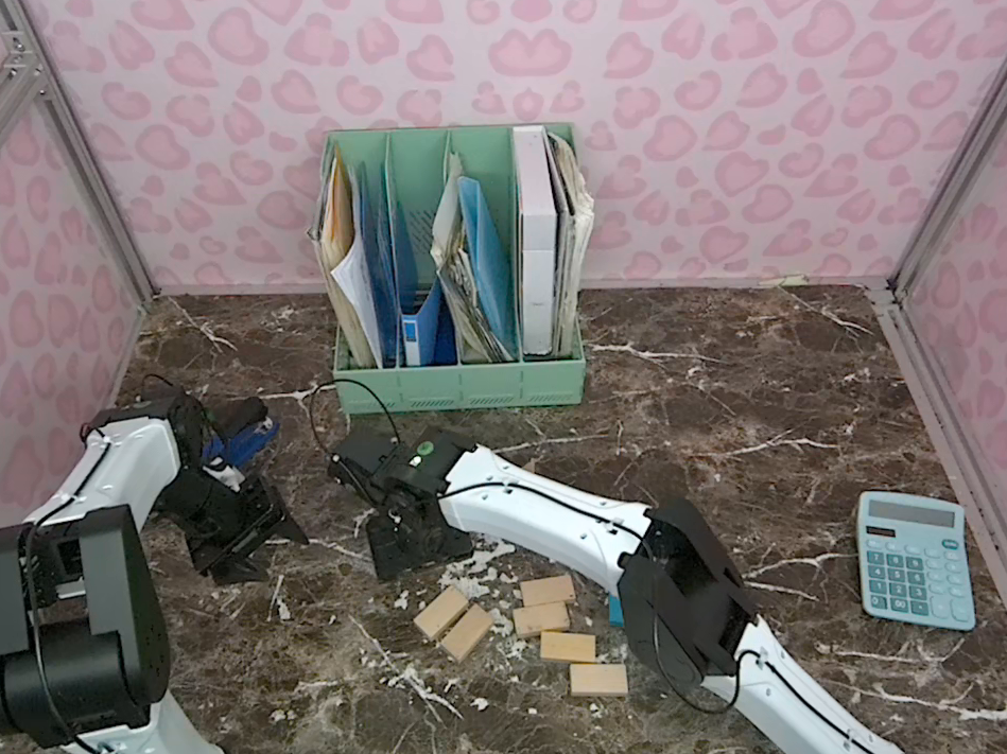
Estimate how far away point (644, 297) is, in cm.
122.9
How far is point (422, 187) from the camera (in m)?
1.094
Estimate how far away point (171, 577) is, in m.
0.940
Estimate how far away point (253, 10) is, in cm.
94.2
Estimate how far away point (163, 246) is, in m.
1.209
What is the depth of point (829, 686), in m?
0.850
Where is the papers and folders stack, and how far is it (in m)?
(472, 286), 0.970 m
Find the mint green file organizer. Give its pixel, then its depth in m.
(455, 253), 0.956 m
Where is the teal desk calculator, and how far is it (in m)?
(915, 551), 0.926 m
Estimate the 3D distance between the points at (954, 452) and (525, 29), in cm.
79.5
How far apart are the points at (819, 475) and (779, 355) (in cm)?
20.1
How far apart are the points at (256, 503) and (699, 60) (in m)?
0.748
